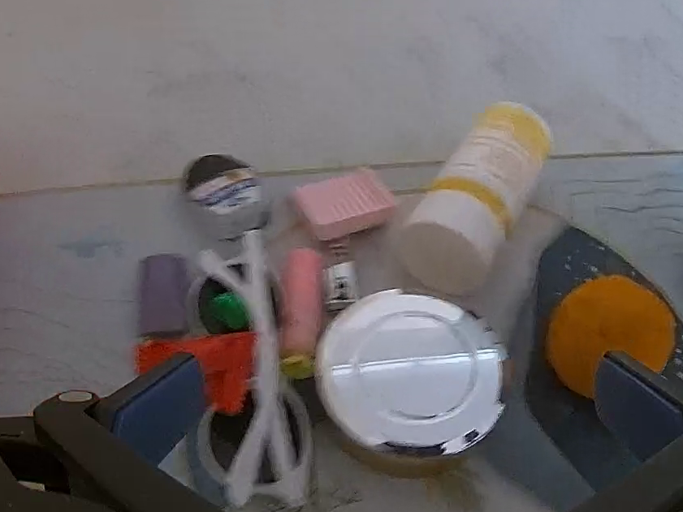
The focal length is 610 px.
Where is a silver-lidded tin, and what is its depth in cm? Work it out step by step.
Position in the image: (411, 373)
Edges: (314, 366), (503, 379)
Apparent span = √((503 - 314)² + (379 - 366)²) = 189 px
Actual span ≈ 7.4 cm
Depth = focal length × actual span / apparent span = 610 × 7.4 / 189 = 23.9 cm
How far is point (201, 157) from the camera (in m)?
0.323
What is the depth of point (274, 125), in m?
0.347
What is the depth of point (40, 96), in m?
0.341
